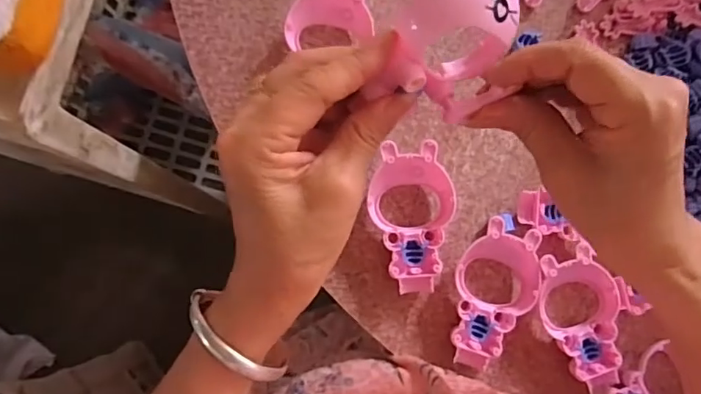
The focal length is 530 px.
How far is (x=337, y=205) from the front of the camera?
9.37 inches

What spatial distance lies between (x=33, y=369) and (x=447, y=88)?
3.732ft

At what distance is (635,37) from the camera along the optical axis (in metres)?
0.40

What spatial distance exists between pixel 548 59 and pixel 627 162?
2.17 inches

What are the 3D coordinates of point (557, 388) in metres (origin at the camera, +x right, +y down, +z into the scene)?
(0.154, 0.143, 0.374)

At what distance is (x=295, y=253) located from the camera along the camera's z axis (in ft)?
0.78

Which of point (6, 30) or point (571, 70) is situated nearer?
point (571, 70)

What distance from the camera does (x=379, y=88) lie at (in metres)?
0.25

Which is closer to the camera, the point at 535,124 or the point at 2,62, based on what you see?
the point at 535,124

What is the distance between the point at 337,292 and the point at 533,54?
0.726ft

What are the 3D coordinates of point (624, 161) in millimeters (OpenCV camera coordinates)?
(117, -15, 215)

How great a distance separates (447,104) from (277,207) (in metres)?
0.10

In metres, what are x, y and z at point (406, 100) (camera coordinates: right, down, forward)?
(0.027, -0.045, 0.246)

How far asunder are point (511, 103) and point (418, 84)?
0.151 feet

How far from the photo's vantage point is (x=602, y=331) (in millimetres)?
368

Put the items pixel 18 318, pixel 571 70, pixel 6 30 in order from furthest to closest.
pixel 18 318
pixel 6 30
pixel 571 70

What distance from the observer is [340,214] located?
9.44 inches

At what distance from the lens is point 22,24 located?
0.26 m

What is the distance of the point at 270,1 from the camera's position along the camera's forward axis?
1.320 feet

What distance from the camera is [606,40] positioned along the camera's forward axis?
1.346 ft

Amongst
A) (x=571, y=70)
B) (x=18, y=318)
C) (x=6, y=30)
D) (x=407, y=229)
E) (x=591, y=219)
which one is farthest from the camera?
(x=18, y=318)

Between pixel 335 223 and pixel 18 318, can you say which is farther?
pixel 18 318

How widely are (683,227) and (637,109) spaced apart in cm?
7.3
